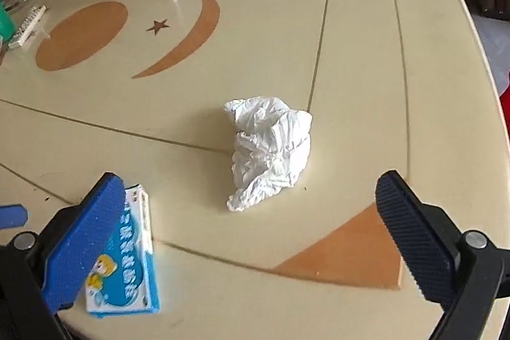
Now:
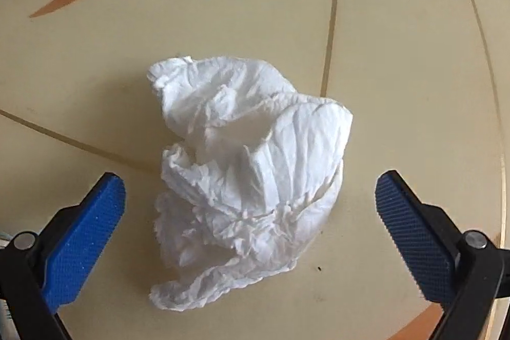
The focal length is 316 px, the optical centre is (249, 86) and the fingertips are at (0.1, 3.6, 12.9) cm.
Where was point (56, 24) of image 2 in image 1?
[155, 83]
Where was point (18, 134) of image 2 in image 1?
[142, 143]
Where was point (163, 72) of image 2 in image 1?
[232, 105]
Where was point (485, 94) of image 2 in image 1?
[400, 107]
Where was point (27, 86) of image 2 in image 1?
[144, 117]
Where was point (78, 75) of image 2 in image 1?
[179, 111]
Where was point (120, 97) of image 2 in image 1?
[206, 120]
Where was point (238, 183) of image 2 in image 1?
[267, 138]
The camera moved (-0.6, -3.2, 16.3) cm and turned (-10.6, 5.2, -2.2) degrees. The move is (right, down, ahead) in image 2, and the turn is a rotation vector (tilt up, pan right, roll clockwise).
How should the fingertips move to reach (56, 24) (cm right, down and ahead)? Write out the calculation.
In image 1: (155, 83)
Lens distortion: too large to triangulate
Estimated depth ≈ 19.9 cm
Right of the camera ≈ -14.2 cm
Down from the camera ≈ -4.6 cm
Offset = (right, down, depth) - fingertips = (-14.2, -4.6, 19.9) - (0.1, 3.6, 12.9) = (-14.3, -8.2, 7.0) cm
If I closed now, would that point be between the fingertips? no
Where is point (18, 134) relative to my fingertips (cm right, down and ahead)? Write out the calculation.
In image 1: (142, 143)
Lens distortion: too large to triangulate
Estimated depth ≈ 15.2 cm
Right of the camera ≈ -13.9 cm
Down from the camera ≈ 2.9 cm
Offset = (right, down, depth) - fingertips = (-13.9, 2.9, 15.2) - (0.1, 3.6, 12.9) = (-14.0, -0.7, 2.3) cm
If I closed now, would that point be between the fingertips? no
